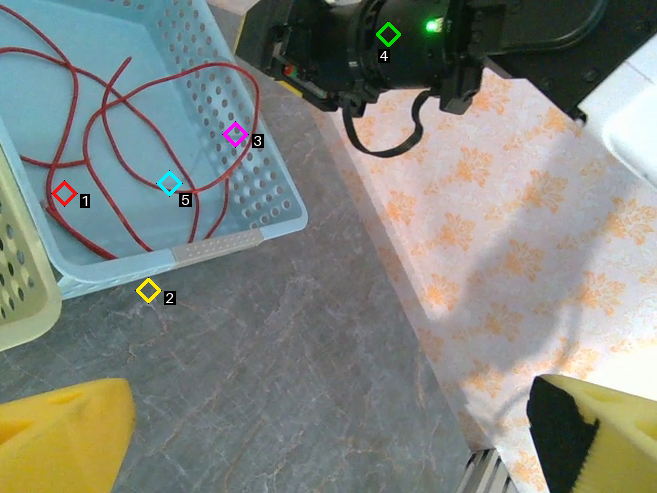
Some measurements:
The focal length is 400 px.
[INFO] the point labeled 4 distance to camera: 23.8 cm
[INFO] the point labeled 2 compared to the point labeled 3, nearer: the point labeled 2
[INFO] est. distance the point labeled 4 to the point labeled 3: 19.7 cm
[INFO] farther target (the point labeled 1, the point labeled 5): the point labeled 5
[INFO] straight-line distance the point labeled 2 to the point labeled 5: 10.6 cm
